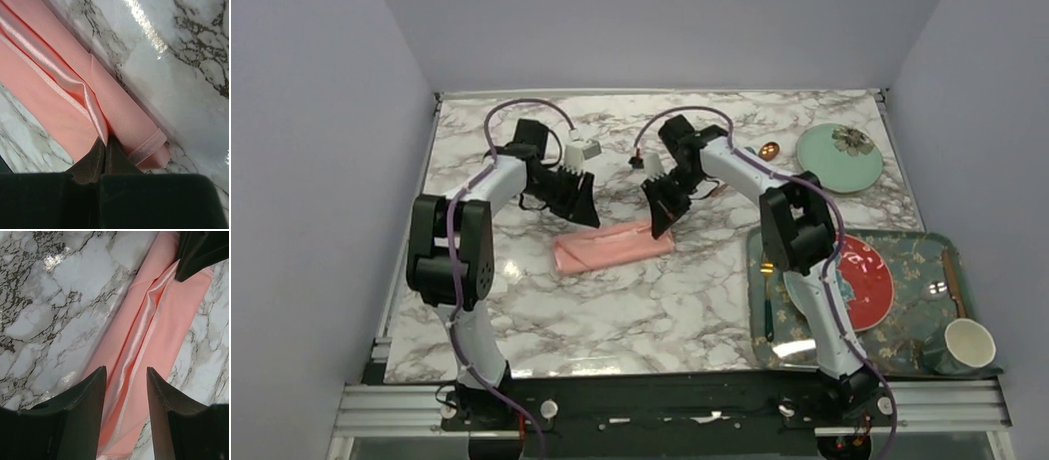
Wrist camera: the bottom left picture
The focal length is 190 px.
Input: The gripper must shift which way to line up with the napkin seen at (165,322), left or right?
A) right B) left
Output: A) right
Input: After a 5 cm push forward along its pointing axis, is the end effector still shy of the napkin seen at (165,322)?
A) No B) Yes
Output: B) Yes
